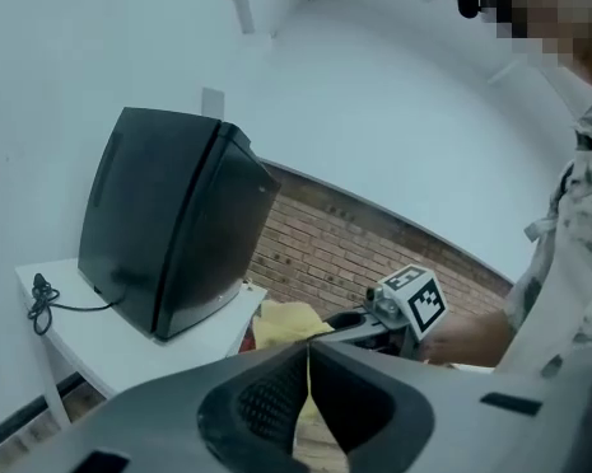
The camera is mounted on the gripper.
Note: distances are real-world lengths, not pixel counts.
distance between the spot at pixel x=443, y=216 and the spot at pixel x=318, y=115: 1080 mm.
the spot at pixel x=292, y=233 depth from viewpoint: 1266 mm.
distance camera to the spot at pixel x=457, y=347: 213 mm.
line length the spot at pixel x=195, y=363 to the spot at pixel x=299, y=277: 940 mm.
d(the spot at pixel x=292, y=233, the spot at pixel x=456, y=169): 1286 mm.
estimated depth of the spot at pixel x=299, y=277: 1268 mm.
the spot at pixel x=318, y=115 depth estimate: 1107 mm.
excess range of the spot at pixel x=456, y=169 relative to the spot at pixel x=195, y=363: 741 mm.
